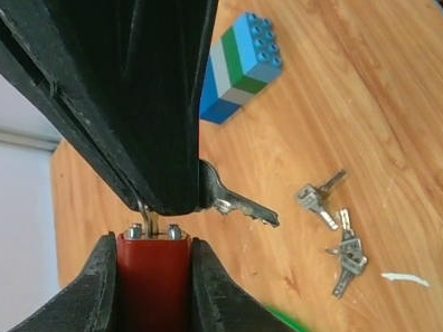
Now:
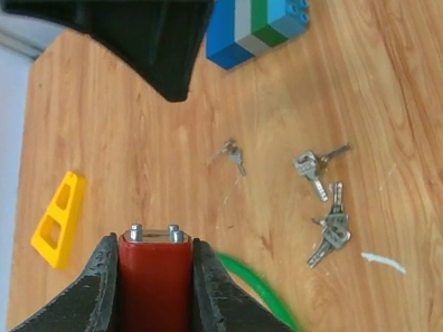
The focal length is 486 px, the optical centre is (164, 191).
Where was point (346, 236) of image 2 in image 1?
[362, 260]
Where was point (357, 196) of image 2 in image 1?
[364, 218]
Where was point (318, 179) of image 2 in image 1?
[323, 209]
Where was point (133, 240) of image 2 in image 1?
moved
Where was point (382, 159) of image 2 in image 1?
[378, 177]
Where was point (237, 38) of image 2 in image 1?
[221, 94]
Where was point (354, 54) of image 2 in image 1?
[329, 83]
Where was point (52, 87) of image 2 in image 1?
[71, 175]
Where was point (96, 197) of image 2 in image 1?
hidden
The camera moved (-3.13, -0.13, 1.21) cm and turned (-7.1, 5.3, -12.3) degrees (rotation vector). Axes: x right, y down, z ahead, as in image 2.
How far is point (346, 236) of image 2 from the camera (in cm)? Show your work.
Same point in image 1: (362, 260)
Lens distortion: small
Without the rotation = (362, 260) rotated by (7.1, -5.3, 12.3) degrees = (297, 233)
Disparity in x = 297 - 346 = -49 px
Pixels from centre = 297 - 164 = 133 px
Depth = (focal length * move right - pixels from centre * move ahead) / disparity = (486 * (-3.13) - 133 * 1.21) / (-49) = (-1521.18 - 160.93) / (-49) = -1682.11 / (-49) = 34.3 cm
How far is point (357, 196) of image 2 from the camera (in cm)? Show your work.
Same point in image 1: (364, 218)
Lens distortion: small
Without the rotation = (364, 218) rotated by (7.1, -5.3, 12.3) degrees = (309, 194)
Disparity in x = 309 - 357 = -48 px
Pixels from centre = 309 - 164 = 145 px
Depth = (focal length * move right - pixels from centre * move ahead) / disparity = (486 * (-3.13) - 145 * 1.21) / (-48) = (-1521.18 - 175.45) / (-48) = -1696.63 / (-48) = 35.3 cm
